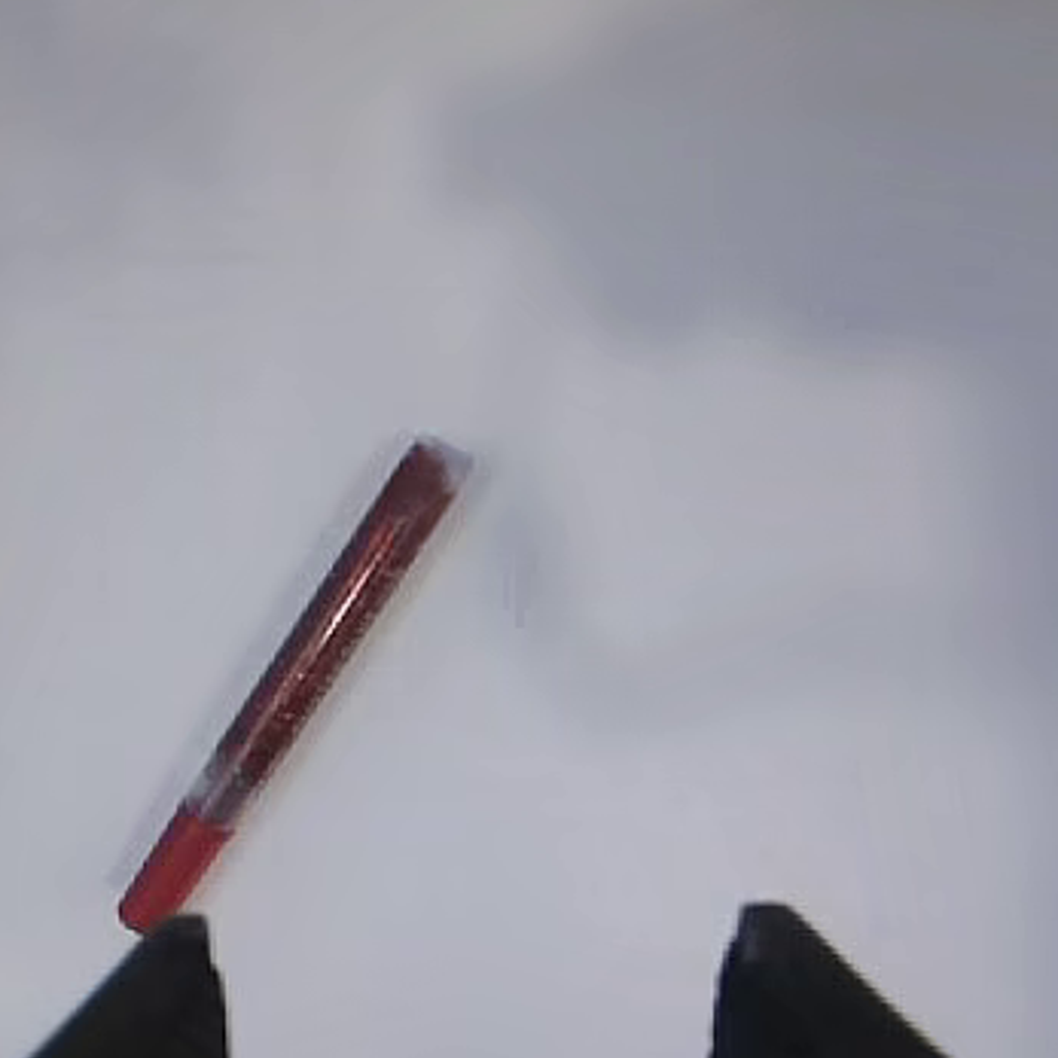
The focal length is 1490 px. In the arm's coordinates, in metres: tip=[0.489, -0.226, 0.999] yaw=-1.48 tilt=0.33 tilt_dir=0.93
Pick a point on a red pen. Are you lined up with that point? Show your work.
Red pen: at (300, 687)
Where the gripper would land: (682, 562)
Error right in the picture ≈ -0.082 m
Error up in the picture ≈ -0.029 m
Picture right, in the arm's axes = (cos(yaw), sin(yaw)) = (cos(-1.48), sin(-1.48)) = (0.091, -0.996)
Picture up, in the arm's axes = (-sin(yaw), cos(yaw)) = (0.996, 0.091)
Move = error right * picture right + error up * picture up = -0.082 * (0.091, -0.996) + (-0.029) * (0.996, 0.091) = (-0.036, 0.079) m
Goal = tip + move = (0.489, -0.226) + (-0.036, 0.079) = (0.453, -0.147) m
Length of the move = sqrt((-0.036)^2 + 0.079^2) = 0.087 m
Lined up (within 0.02 m)? 0.087 >= 0.02, so no
